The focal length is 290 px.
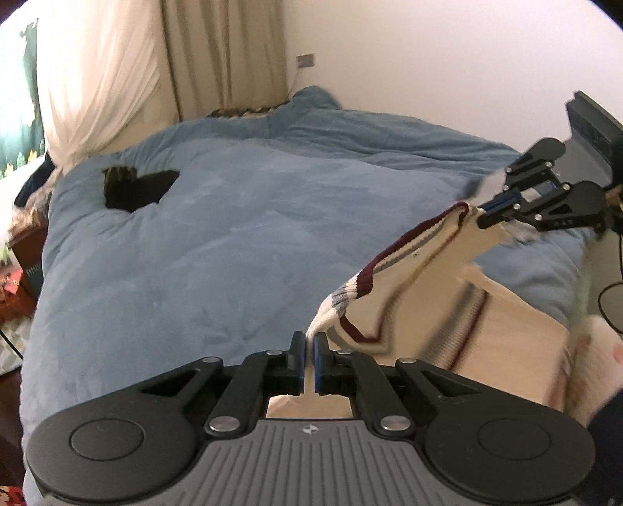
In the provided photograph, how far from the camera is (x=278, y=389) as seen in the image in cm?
9.1

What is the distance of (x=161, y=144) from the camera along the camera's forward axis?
1.144 meters

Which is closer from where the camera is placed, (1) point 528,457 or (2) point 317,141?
(1) point 528,457

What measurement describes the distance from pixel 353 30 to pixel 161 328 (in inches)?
62.35

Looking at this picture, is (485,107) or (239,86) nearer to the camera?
(485,107)

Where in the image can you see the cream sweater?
(425, 280)

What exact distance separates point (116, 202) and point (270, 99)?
1.288 m

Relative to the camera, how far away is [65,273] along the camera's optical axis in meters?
0.506

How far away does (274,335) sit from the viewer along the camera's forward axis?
1.287 ft

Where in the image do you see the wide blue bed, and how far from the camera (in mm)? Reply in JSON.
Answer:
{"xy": [218, 249], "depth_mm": 538}

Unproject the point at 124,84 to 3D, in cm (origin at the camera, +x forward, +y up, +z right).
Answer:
(109.5, 104.3, -104.2)

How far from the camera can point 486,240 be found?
0.300 m

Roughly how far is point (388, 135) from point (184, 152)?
85.4 centimetres

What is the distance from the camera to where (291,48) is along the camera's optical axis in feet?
4.774

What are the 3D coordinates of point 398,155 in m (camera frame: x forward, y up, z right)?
(1.008, 0.447, 0.326)

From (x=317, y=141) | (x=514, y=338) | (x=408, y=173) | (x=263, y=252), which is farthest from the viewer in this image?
(x=317, y=141)

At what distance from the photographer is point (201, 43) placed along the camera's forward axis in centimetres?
118.9

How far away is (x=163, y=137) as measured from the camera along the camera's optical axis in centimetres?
116.2

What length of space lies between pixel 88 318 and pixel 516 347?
669 millimetres
